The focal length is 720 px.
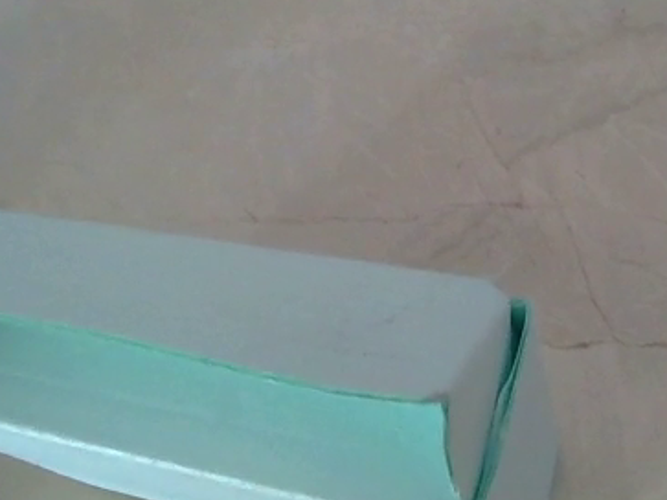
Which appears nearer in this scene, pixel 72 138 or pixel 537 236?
pixel 537 236

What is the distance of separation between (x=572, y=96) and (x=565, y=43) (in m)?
0.024

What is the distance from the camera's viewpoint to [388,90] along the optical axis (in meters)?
0.280

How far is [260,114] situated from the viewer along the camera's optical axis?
0.966 ft

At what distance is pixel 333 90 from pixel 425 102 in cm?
3.8

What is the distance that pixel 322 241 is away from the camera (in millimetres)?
260

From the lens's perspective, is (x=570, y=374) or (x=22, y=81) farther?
(x=22, y=81)

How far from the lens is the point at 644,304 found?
214mm

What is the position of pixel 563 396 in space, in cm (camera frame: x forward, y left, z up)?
(21.0, -6.9, -4.4)

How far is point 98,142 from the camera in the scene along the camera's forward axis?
0.314 metres

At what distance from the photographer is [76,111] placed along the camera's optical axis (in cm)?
32.6

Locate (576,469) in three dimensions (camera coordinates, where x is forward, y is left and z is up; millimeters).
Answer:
(200, -70, -64)

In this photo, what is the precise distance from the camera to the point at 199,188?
28.7 cm

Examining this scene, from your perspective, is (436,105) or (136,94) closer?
(436,105)

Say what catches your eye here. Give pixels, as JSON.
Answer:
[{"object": "box", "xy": [206, 318]}]

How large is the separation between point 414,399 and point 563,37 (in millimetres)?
213

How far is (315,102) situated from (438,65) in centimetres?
5.0

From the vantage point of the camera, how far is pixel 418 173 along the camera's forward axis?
0.260 meters
